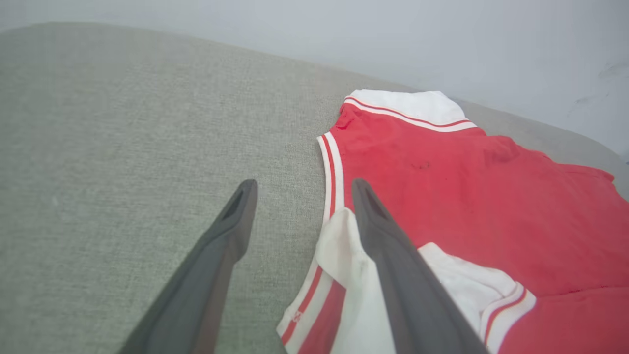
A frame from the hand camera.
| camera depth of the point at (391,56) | 51.1 centimeters |
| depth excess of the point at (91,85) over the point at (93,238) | 7.7 centimeters |
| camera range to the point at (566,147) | 37.6 centimeters |
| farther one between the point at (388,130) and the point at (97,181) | the point at (388,130) |
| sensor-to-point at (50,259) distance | 12.3 centimeters |
